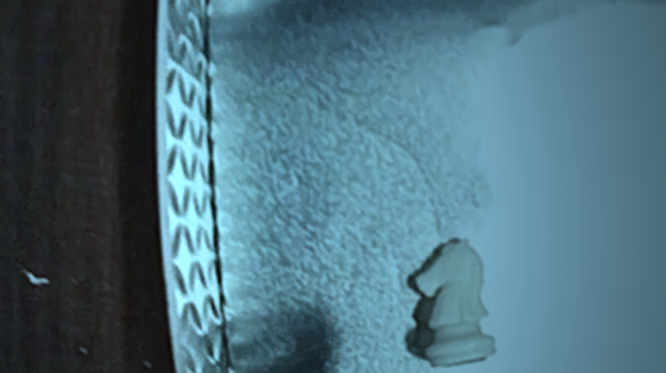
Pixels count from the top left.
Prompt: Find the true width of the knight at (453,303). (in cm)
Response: 1.6 cm

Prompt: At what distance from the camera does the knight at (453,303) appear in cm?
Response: 17.2 cm

